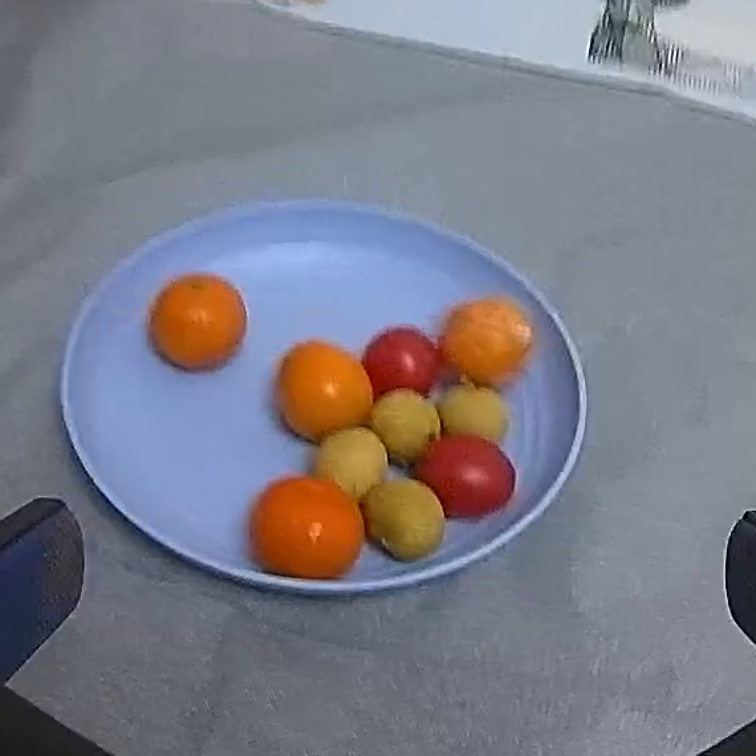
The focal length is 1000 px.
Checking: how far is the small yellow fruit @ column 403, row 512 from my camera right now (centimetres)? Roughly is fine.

Somewhere near 32 cm.

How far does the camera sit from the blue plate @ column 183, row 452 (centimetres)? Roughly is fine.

It's about 35 cm away.

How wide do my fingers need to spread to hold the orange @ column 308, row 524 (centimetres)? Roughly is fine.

roughly 4 cm

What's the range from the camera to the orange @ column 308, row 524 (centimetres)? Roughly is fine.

Around 31 cm.

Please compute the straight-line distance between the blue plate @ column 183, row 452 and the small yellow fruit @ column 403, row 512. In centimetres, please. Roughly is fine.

The distance is about 9 cm.

